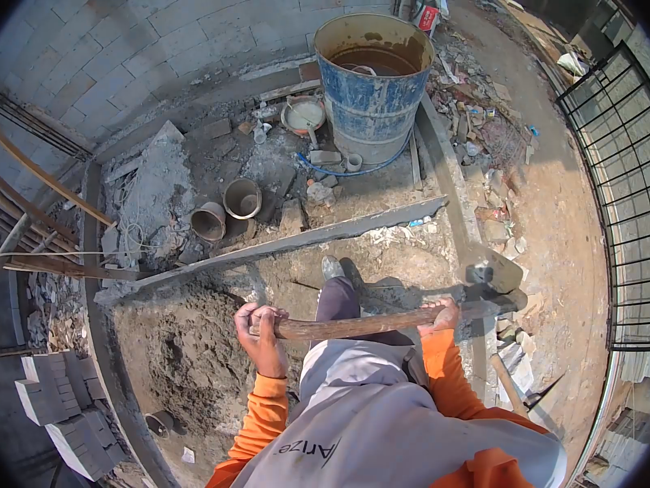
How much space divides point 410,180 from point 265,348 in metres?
1.68

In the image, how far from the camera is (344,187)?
1706 mm

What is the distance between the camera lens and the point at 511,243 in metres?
1.59

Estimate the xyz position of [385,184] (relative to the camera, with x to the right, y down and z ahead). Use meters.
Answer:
(0.432, -0.417, 1.702)

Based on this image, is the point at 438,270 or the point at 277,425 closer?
the point at 277,425

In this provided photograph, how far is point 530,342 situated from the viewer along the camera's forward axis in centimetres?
136.2

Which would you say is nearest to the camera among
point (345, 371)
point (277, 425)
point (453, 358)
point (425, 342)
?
point (277, 425)

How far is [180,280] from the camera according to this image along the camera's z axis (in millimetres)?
1639

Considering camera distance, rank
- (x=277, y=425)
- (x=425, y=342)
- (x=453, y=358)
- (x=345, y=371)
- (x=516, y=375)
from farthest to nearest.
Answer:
(x=516, y=375), (x=345, y=371), (x=425, y=342), (x=453, y=358), (x=277, y=425)

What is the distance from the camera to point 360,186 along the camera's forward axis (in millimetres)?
1724

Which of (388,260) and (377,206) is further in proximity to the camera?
(377,206)

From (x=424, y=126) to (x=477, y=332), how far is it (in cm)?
143.9

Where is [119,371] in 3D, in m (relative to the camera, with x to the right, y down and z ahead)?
(-1.959, 1.228, 1.532)

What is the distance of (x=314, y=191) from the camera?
165.5 centimetres

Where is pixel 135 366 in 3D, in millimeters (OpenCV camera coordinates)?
(-1711, 1111, 1571)

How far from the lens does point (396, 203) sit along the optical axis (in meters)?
1.69

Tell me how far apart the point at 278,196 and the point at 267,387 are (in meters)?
1.43

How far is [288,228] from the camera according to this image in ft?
5.14

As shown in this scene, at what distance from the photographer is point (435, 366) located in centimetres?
41.1

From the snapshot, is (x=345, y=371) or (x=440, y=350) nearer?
(x=440, y=350)

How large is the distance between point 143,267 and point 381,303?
1887 mm

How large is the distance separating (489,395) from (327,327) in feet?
5.23

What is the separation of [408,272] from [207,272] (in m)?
1.29
